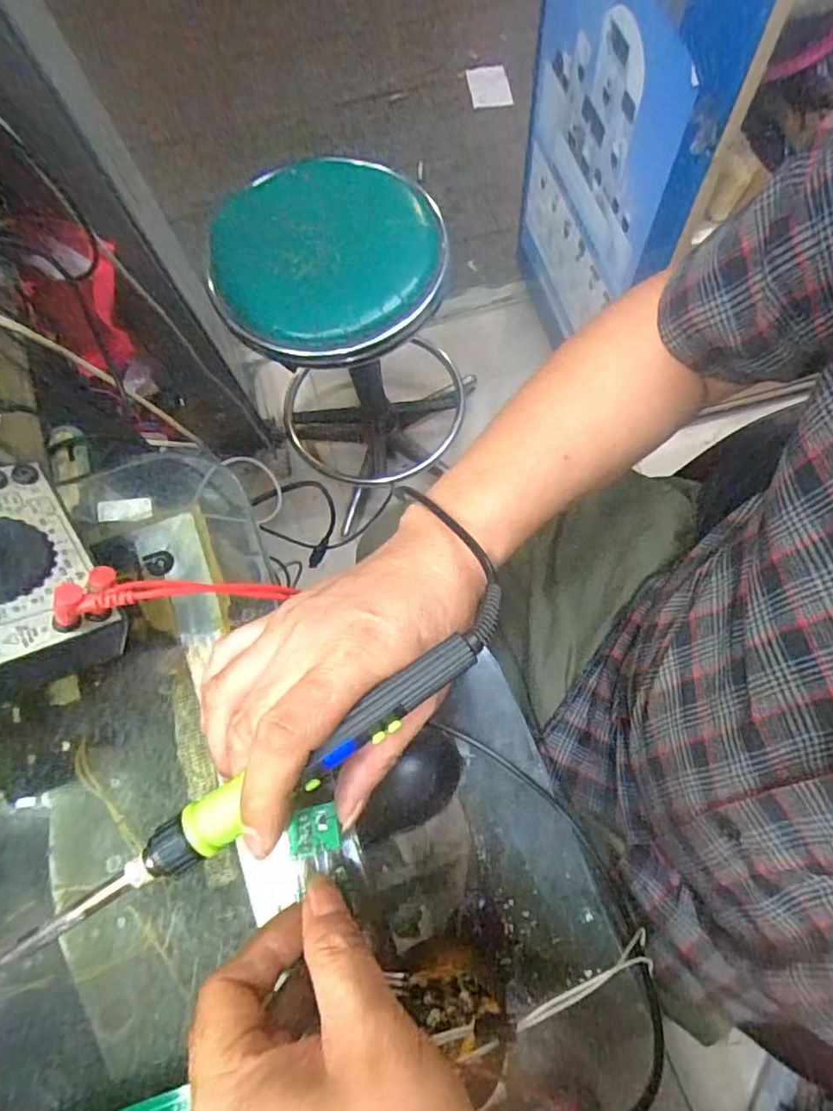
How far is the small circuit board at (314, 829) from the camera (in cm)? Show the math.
Edges: (288, 834), (340, 825)
Actual span ≈ 2.4 cm
Span in the image = √((340 − 288)² + (834 − 825)²) = 53 px
Focal length ≈ 580 px
Distance = focal length × actual span ÷ span in the image = 580 × 2.4 ÷ 53 = 26.3 cm
